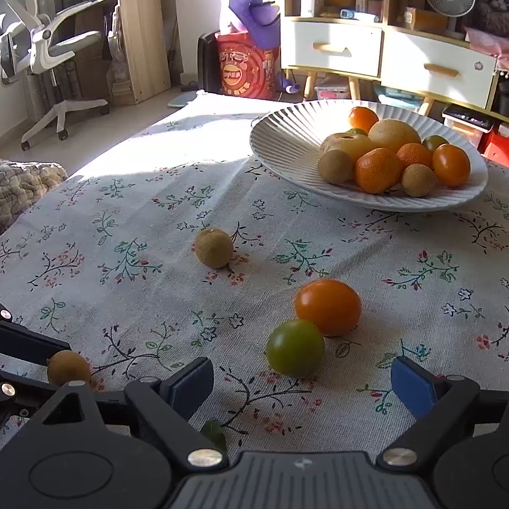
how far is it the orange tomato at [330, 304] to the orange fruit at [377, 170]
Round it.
0.11 metres
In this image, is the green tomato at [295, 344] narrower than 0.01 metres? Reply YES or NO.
NO
